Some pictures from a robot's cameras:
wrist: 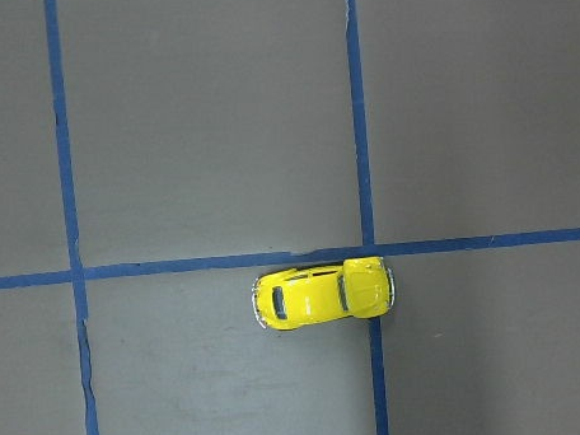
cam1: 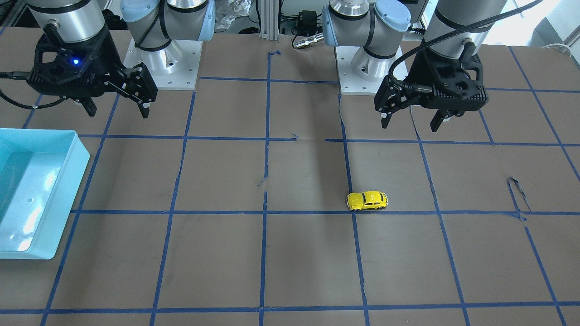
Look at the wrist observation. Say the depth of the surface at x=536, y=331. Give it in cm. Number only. 46.8
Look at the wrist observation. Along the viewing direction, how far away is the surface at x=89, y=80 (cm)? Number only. 49.2
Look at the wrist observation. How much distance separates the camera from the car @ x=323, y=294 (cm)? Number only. 44.1
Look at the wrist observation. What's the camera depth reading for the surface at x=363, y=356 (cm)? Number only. 47.9
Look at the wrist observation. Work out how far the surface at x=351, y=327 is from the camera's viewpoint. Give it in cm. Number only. 48.0
